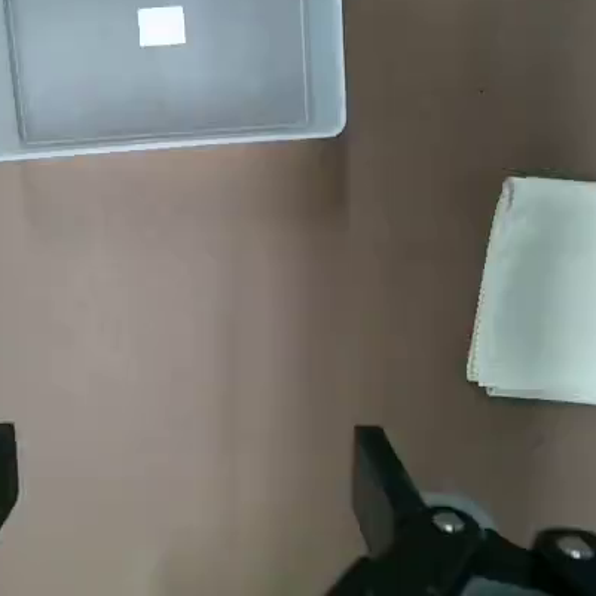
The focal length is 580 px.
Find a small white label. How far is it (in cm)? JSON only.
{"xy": [159, 23], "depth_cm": 57.3}
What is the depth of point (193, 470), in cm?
64.2
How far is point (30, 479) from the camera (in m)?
0.641
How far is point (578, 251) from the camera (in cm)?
60.3
